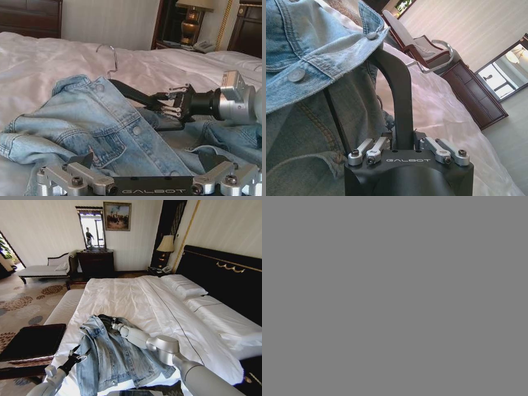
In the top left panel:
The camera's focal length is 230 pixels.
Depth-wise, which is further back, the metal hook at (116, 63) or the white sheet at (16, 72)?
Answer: the metal hook
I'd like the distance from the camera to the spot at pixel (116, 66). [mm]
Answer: 1182 millimetres
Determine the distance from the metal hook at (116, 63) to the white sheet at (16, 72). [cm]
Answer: 52.7 centimetres
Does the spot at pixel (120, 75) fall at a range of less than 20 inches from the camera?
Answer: no
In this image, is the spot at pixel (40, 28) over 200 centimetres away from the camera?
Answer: yes
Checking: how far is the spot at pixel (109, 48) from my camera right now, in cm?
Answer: 162.6 centimetres
